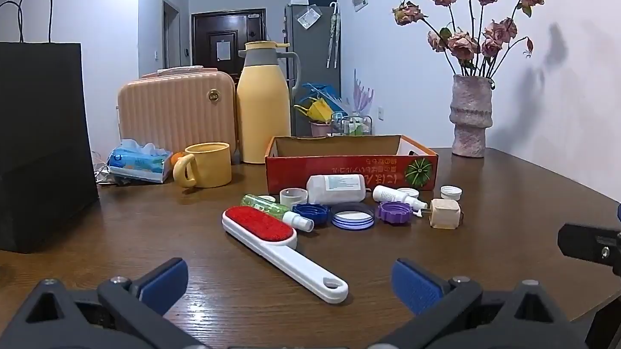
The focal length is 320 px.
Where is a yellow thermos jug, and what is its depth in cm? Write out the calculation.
Location: (262, 96)
Edges: (236, 100), (290, 104)
Size in pixels = √((290 − 236)² + (104 − 100)²) = 54 px
Actual size ≈ 13.8 cm
Distance from the camera = focal length × actual size ÷ size in pixels = 320 × 13.8 ÷ 54 = 81.8 cm
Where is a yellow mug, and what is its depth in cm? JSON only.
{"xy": [207, 162], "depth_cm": 62.0}
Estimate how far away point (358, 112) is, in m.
2.74
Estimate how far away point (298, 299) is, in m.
0.30
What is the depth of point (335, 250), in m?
0.39
